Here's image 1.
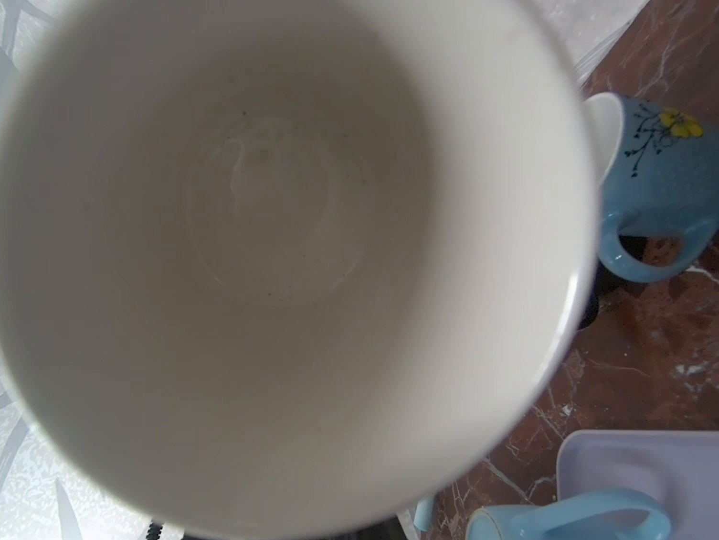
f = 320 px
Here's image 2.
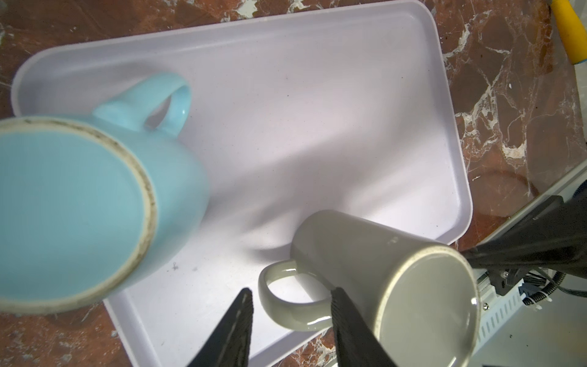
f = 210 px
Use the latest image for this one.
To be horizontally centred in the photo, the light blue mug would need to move right.
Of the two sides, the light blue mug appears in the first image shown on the right.
